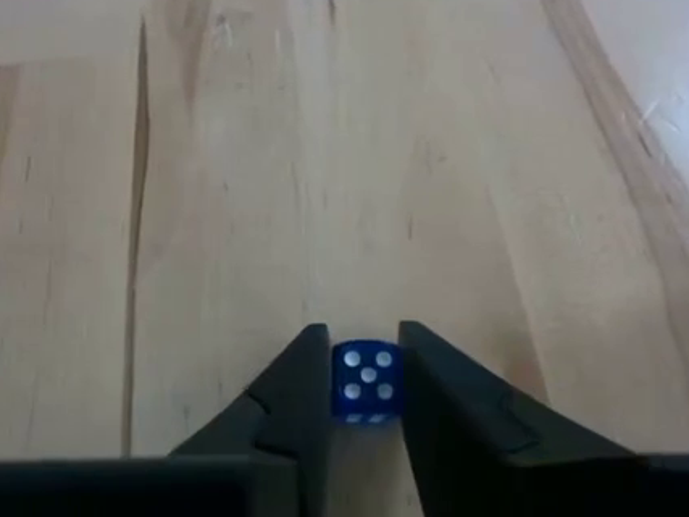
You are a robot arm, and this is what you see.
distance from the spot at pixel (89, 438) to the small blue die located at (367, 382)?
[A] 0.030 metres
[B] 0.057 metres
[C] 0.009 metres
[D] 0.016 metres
[B] 0.057 metres
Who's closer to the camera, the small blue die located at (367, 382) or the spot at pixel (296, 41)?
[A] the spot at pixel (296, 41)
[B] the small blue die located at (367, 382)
[B] the small blue die located at (367, 382)
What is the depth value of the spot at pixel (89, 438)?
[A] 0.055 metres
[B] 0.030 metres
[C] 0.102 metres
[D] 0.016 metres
[C] 0.102 metres
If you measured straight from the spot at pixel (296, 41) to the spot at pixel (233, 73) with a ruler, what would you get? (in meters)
0.021 metres
